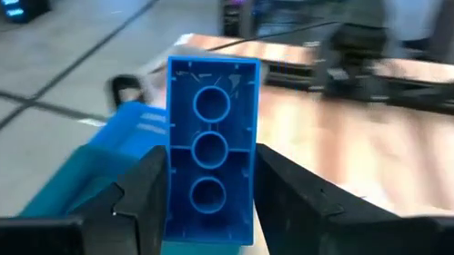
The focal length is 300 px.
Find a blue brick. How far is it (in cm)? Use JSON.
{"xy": [209, 160], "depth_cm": 10.3}
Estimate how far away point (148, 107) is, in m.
0.501
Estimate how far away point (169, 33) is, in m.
2.848
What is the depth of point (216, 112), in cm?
10.2
